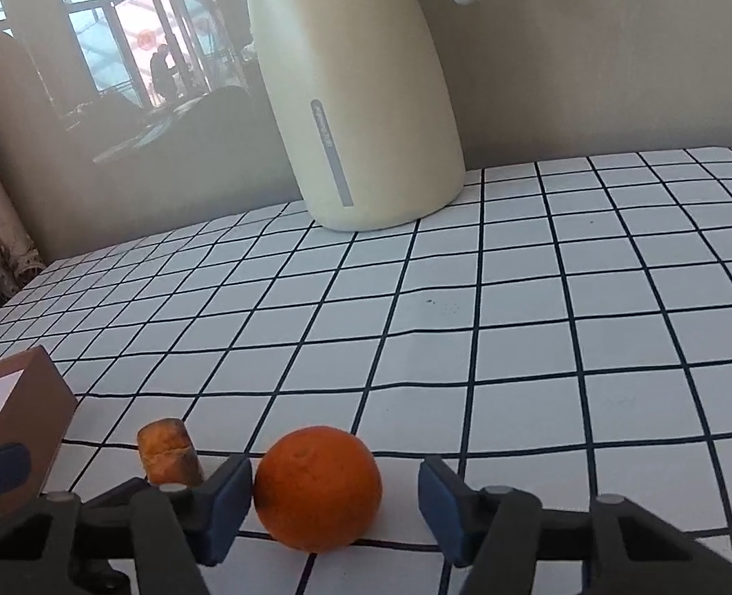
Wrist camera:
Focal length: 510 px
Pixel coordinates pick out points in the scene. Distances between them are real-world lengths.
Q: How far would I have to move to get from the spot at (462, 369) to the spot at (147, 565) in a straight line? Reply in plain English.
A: A straight line from the spot at (462, 369) to the spot at (147, 565) would be 0.178 m long.
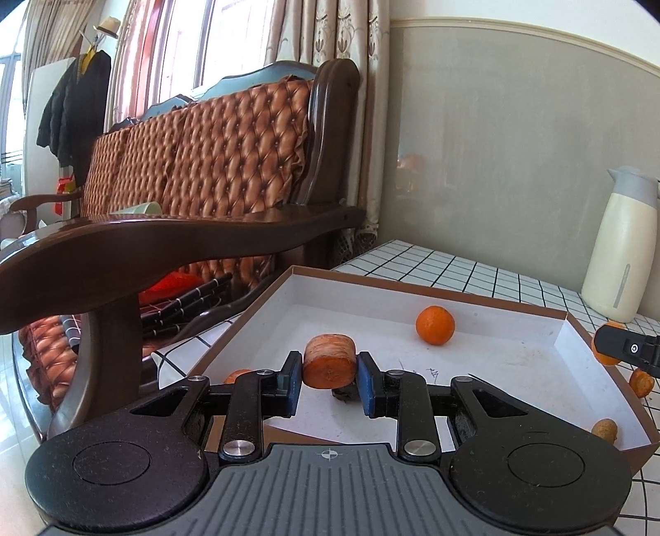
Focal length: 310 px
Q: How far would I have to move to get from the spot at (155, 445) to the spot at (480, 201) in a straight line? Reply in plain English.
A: A straight line from the spot at (155, 445) to the spot at (480, 201) would be 0.672 m long.
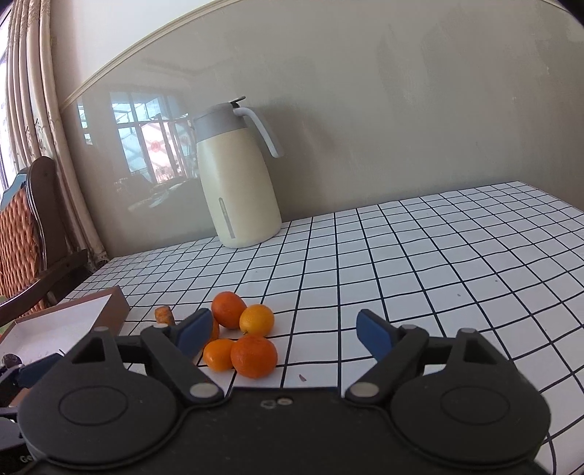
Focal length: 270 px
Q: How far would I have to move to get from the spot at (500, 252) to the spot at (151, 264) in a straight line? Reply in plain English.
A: A straight line from the spot at (500, 252) to the spot at (151, 264) would be 0.656 m long.
